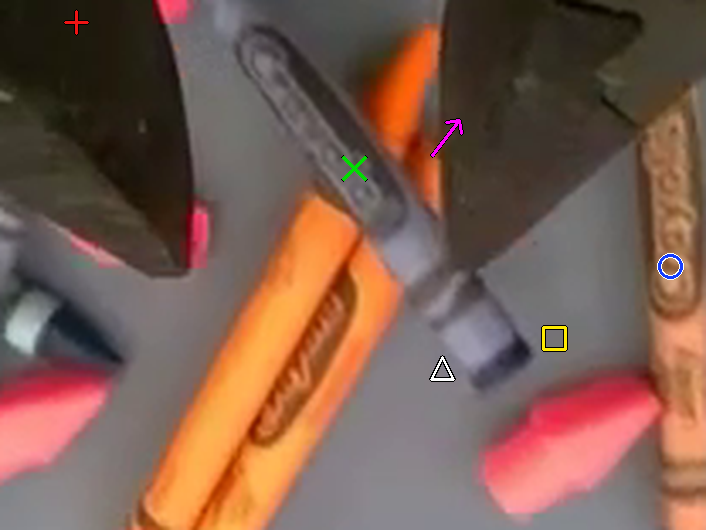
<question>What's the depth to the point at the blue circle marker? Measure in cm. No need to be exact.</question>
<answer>Relative to the camera, the point at the blue circle marker sits at a depth of 13cm.</answer>
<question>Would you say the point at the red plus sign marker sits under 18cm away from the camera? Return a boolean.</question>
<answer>true</answer>
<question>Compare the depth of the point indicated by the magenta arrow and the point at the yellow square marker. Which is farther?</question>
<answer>Looking at the point indicated by the magenta arrow and the point at the yellow square marker, the one further back is the point at the yellow square marker.</answer>
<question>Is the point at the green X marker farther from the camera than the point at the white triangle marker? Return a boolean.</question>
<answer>false</answer>
